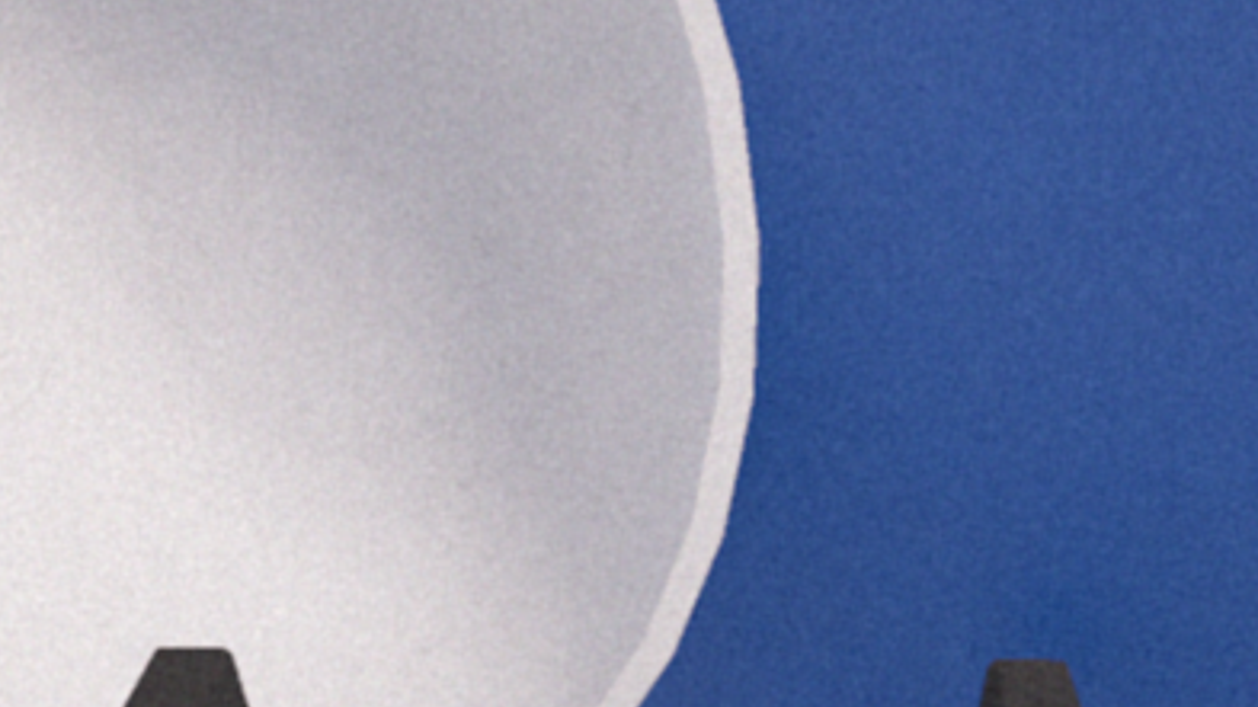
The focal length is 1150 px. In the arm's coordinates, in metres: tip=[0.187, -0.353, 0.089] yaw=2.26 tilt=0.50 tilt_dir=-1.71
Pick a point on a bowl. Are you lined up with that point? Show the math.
Bowl: at (212, 203)
Where the gripper would land: (708, 598)
Gap right in the image ≈ -0.074 m
Gap up in the image ≈ 0.050 m
Image right, in the arm's axes = (cos(yaw), sin(yaw)) = (cos(2.26), sin(2.26)) = (-0.636, 0.772)
Image up, in the arm's axes = (-sin(yaw), cos(yaw)) = (-0.772, -0.636)
Move = gap right · image right + gap up · image up = -0.074 · (-0.636, 0.772) + 0.050 · (-0.772, -0.636) = (0.008, -0.089) m
New position = tip + move = (0.187, -0.353) + (0.008, -0.089) = (0.195, -0.442) m
Length of the move = √(0.008² + (-0.089)²) = 0.089 m
Lined up (within 0.02 m)? 0.089 ≥ 0.02, so no
